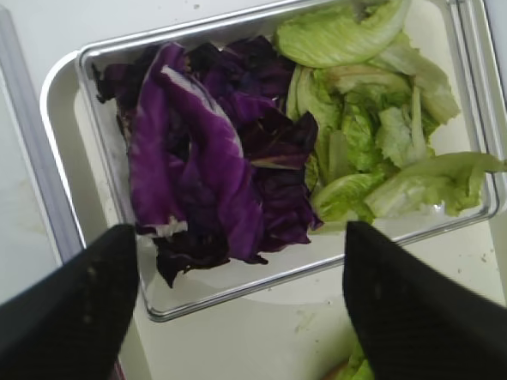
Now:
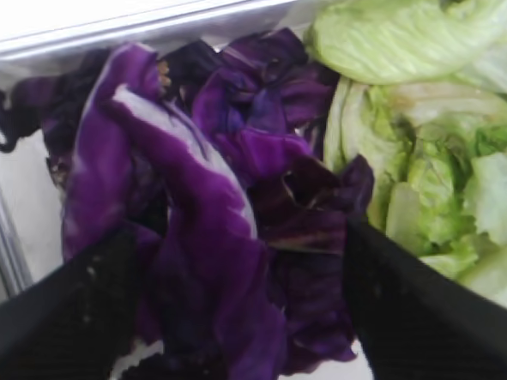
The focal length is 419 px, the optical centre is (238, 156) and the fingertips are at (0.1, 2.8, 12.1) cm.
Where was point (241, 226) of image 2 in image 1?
[233, 149]
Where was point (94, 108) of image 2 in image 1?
[150, 78]
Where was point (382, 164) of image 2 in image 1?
[325, 120]
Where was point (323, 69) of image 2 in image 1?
[285, 60]
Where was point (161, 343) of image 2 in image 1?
[186, 224]
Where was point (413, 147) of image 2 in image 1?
[343, 108]
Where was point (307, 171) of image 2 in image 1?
[272, 116]
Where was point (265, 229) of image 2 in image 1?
[249, 155]
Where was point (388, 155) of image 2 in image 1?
[328, 114]
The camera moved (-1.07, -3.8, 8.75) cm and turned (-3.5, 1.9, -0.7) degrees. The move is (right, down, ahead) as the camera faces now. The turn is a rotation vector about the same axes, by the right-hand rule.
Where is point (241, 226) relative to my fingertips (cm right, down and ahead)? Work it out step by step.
In image 1: (233, 149)
Lens distortion: small
With the camera's turn undone = (233, 149) rotated by (3.5, -1.9, 0.7) degrees = (219, 123)
Parallax in y = 123 - 226 = -103 px
Pixels from centre = 123 - 156 = -33 px
Depth = (focal length · move down - pixels from centre · move ahead) / parallax = (419 · (-3.8) - (-33) · 8.75) / (-103) = (-1592.2 - (-288.75)) / (-103) = -1303.45 / (-103) = 12.7 cm
Right of the camera = (x - centre x) · depth / focal length = (241 - 238) · 12.7 / 419 = 0.1 cm
Down from the camera = (y - centre y) · depth / focal length = (226 - 156) · 12.7 / 419 = 2.1 cm
From the fingertips = (right, down, depth) - fingertips = (0.1, 2.1, 12.7) - (0.1, 2.8, 12.1) = (0.0, -0.7, 0.6) cm
Between the fingers? maybe
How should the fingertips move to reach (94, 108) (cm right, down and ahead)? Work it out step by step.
In image 1: (150, 78)
Lens distortion: small
With the camera's turn undone = (150, 78) rotated by (3.5, -1.9, 0.7) degrees = (135, 49)
Parallax in y = 49 - 108 = -59 px
Pixels from centre = 49 - 156 = -107 px
Depth = (focal length · move down - pixels from centre · move ahead) / parallax = (419 · (-3.8) - (-107) · 8.75) / (-59) = (-1592.2 - (-936.25)) / (-59) = -655.95 / (-59) = 11.1 cm
Right of the camera = (x - centre x) · depth / focal length = (94 - 238) · 11.1 / 419 = -3.8 cm
Down from the camera = (y - centre y) · depth / focal length = (108 - 156) · 11.1 / 419 = -1.3 cm
From the fingertips = (right, down, depth) - fingertips = (-3.8, -1.3, 11.1) - (0.1, 2.8, 12.1) = (-3.9, -4.1, -1.0) cm
Between the fingers? no
